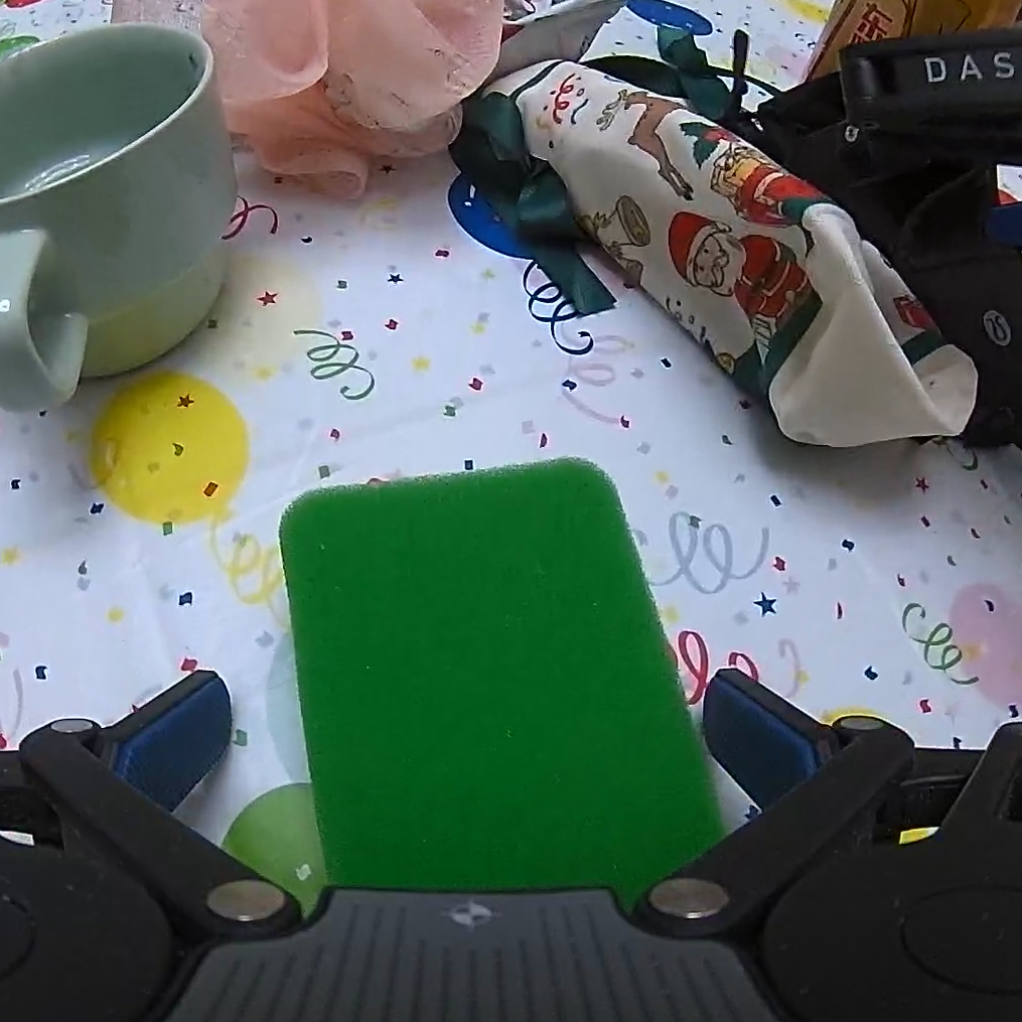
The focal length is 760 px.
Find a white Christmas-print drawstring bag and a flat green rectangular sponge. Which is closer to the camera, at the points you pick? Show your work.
White Christmas-print drawstring bag: pixel (758, 271), depth ≈ 17.7 cm
Flat green rectangular sponge: pixel (486, 674), depth ≈ 11.7 cm
Depths: 11.7 < 17.7
Closer to the camera: flat green rectangular sponge
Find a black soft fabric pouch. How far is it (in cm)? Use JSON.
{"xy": [979, 310], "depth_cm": 19.1}
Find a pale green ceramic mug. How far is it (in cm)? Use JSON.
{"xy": [74, 199], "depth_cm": 13.2}
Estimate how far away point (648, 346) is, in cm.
21.3
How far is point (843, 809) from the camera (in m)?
0.073
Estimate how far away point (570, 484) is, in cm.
13.6
